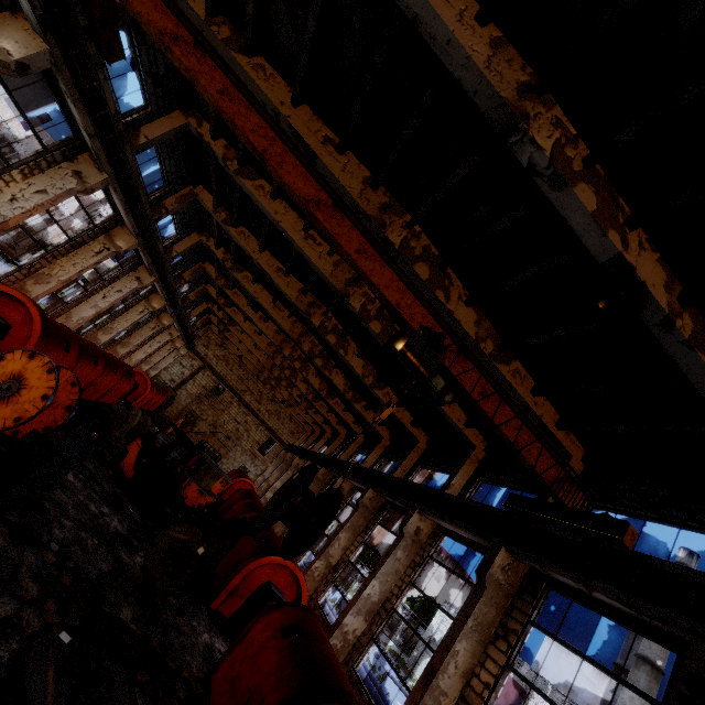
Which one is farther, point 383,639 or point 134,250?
point 383,639

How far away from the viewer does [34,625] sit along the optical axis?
16.3 feet

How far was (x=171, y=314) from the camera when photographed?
27266mm

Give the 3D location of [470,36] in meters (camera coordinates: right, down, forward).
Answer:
(1.93, -5.13, 5.73)

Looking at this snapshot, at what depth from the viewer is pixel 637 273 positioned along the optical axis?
241 inches

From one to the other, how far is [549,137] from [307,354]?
18004 mm

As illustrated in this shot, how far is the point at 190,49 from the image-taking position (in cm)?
773

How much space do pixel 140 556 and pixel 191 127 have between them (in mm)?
14449

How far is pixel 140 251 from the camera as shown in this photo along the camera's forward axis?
1753cm

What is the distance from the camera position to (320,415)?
35.7 m

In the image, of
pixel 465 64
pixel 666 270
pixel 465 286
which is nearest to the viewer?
pixel 465 64

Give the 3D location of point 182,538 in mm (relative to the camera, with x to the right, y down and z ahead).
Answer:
(-4213, 4595, 8727)

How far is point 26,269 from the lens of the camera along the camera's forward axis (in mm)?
13961

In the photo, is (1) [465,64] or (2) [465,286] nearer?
(1) [465,64]

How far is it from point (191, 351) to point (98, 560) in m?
36.4

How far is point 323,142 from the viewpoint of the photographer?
9.73 metres

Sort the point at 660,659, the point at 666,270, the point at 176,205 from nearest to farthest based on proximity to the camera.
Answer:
the point at 666,270, the point at 176,205, the point at 660,659

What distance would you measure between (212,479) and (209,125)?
12516 millimetres

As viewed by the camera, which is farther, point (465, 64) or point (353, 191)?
point (353, 191)

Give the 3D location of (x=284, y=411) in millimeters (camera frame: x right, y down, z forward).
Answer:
(-8378, 7288, 43594)

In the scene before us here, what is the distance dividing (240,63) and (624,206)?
32.0 feet

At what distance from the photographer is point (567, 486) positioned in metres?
8.76

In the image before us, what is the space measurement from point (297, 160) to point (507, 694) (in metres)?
31.4
